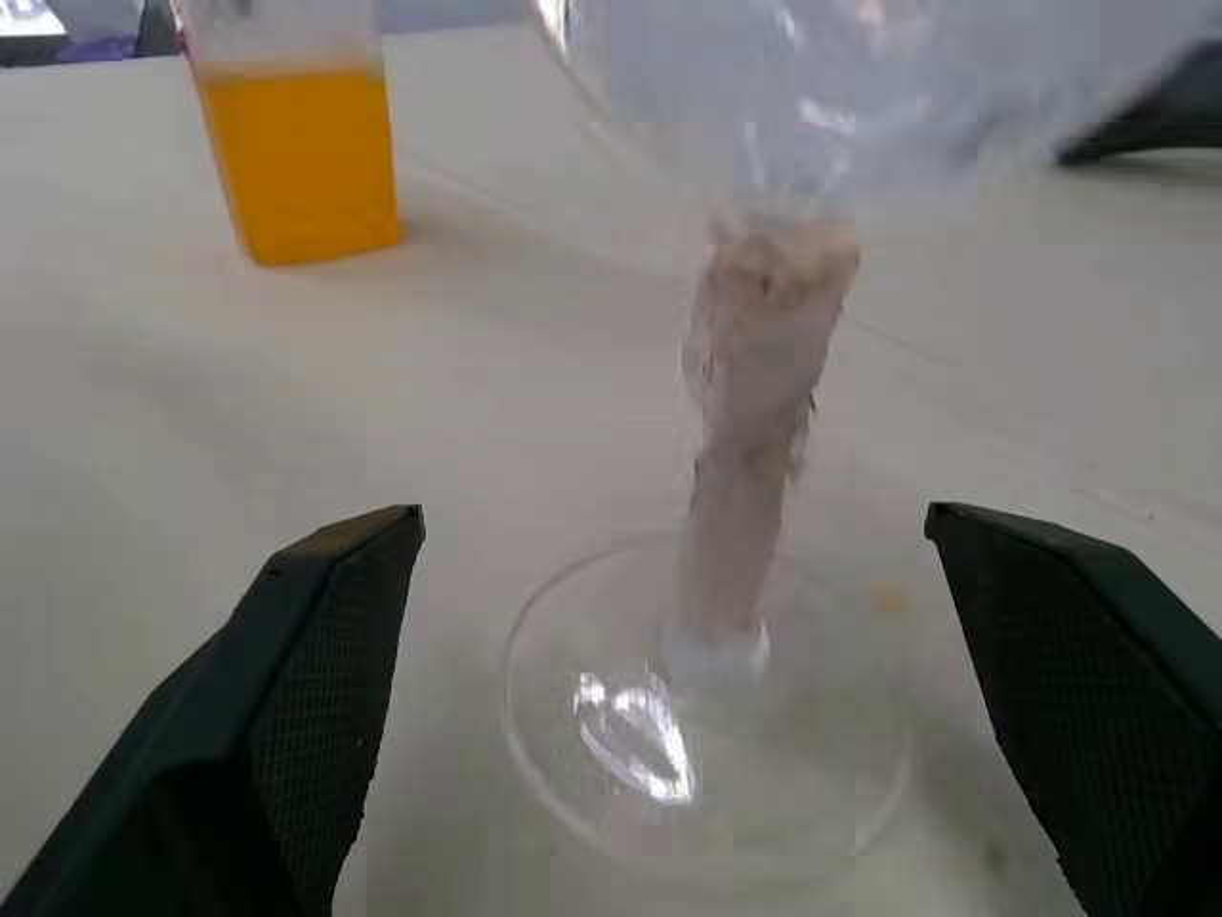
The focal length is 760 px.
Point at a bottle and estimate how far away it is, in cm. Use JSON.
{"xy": [291, 75], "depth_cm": 23.2}
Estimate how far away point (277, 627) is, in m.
0.065
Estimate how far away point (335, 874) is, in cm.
7.0
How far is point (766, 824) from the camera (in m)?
0.109
